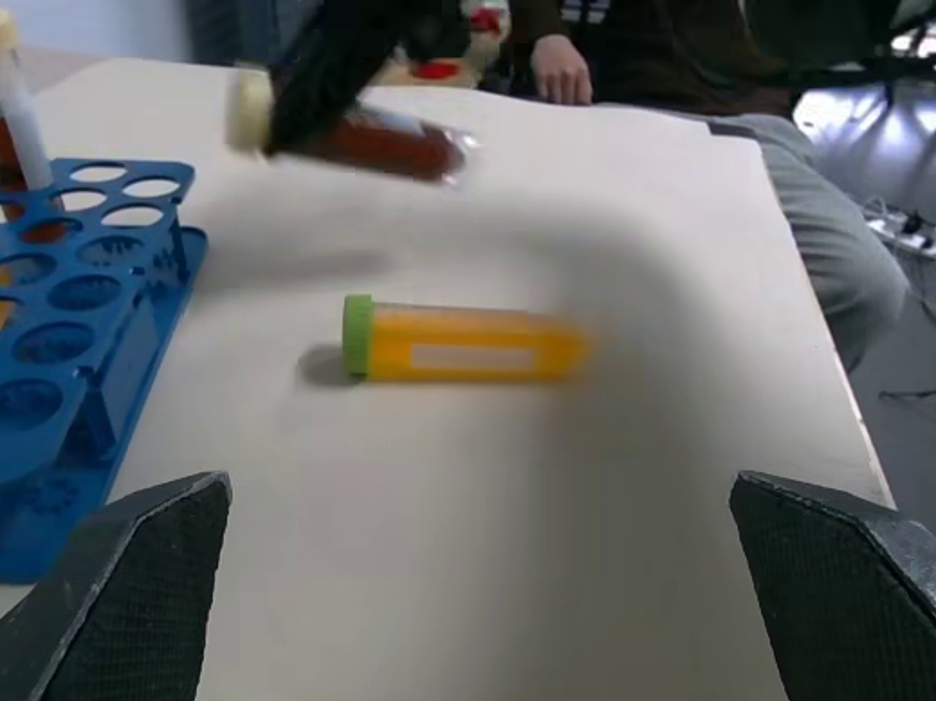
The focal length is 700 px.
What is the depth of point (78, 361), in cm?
20.5
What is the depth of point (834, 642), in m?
0.075
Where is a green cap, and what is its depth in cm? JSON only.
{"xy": [359, 305], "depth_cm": 26.0}
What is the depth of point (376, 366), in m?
0.266
